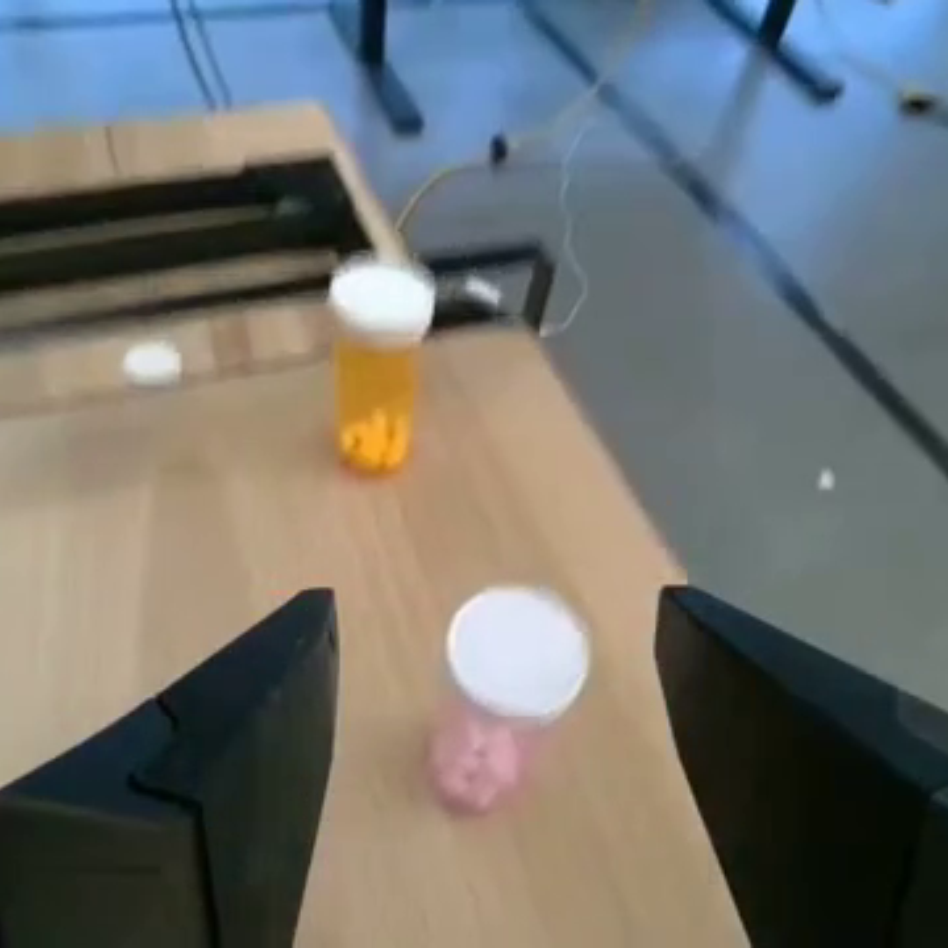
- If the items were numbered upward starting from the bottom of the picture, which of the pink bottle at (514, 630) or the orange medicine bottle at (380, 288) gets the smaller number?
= the pink bottle
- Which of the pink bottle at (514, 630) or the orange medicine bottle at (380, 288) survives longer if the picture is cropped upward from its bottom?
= the orange medicine bottle
